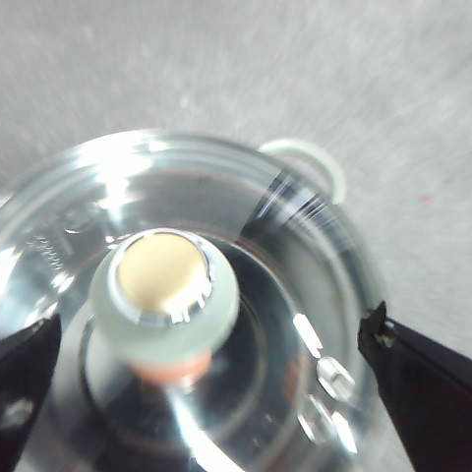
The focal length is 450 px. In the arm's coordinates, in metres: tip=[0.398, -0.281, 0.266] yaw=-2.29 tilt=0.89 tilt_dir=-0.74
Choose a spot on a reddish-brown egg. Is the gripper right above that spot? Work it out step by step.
Reddish-brown egg: pixel (170, 370)
Spot straight below the gripper: (206, 436)
Gap right in the image: about -0.018 m
Gap up in the image: about 0.008 m
Image right, in the arm's axes = (cos(yaw), sin(yaw)) = (cos(-2.29), sin(-2.29)) = (-0.659, -0.752)
Image up, in the arm's axes = (-sin(yaw), cos(yaw)) = (0.752, -0.659)
Move = gap right * image right + gap up * image up = -0.018 * (-0.659, -0.752) + 0.008 * (0.752, -0.659) = (0.018, 0.008) m
Goal = tip + move = (0.398, -0.281) + (0.018, 0.008) = (0.416, -0.273) m
Length of the move = sqrt(0.018^2 + 0.008^2) = 0.01970 m
Lined up (within 0.02 m)? 0.01970 < 0.02, so yes
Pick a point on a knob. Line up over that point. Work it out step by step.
Knob: pixel (164, 288)
Spot straight below the gripper: (206, 436)
Gap right in the image: about -0.020 m
Gap up in the image: about 0.033 m
Image right, in the arm's axes = (cos(yaw), sin(yaw)) = (cos(-2.29), sin(-2.29)) = (-0.659, -0.752)
Image up, in the arm's axes = (-sin(yaw), cos(yaw)) = (0.752, -0.659)
Move = gap right * image right + gap up * image up = -0.020 * (-0.659, -0.752) + 0.033 * (0.752, -0.659) = (0.038, -0.007) m
Goal = tip + move = (0.398, -0.281) + (0.038, -0.007) = (0.436, -0.288) m
Length of the move = sqrt(0.038^2 + (-0.007)^2) = 0.039 m
Already lined up (within 0.02 m)? 0.039 >= 0.02, so no
